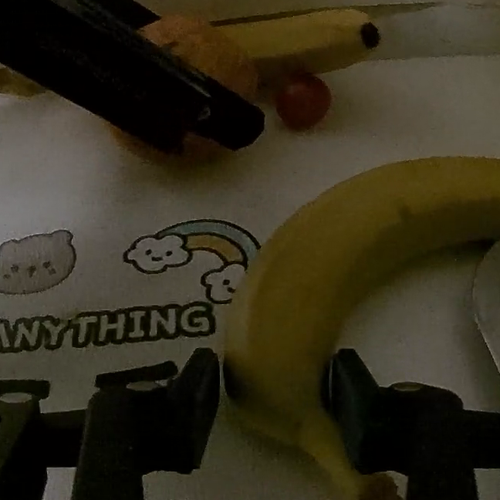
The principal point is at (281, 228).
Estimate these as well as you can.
> Where would the yellow banana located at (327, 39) be in the camera's coordinate system (x right, y up, z forward)? Give x, y, z in centimeters.
(2.3, 8.0, 24.0)
